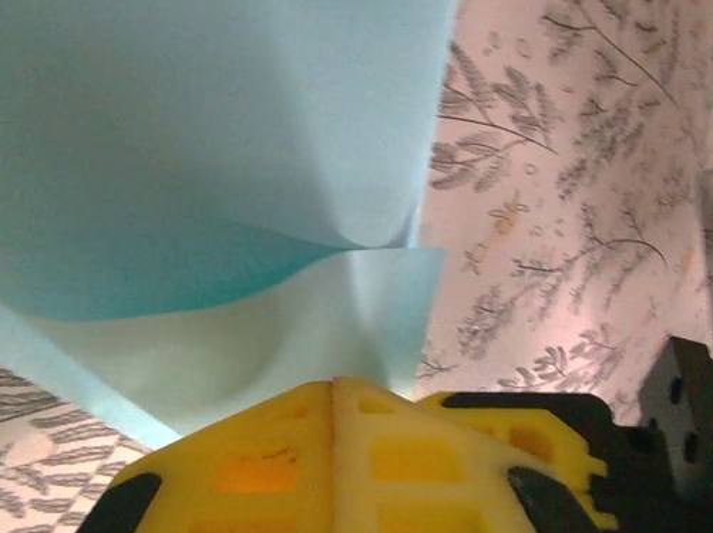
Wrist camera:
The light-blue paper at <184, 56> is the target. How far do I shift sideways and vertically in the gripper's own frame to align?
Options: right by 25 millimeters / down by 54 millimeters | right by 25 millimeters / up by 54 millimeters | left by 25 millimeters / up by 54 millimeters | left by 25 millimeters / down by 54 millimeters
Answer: left by 25 millimeters / up by 54 millimeters
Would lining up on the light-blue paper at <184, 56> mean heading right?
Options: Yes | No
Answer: No
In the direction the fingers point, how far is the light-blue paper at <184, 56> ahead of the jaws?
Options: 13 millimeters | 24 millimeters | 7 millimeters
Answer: 24 millimeters
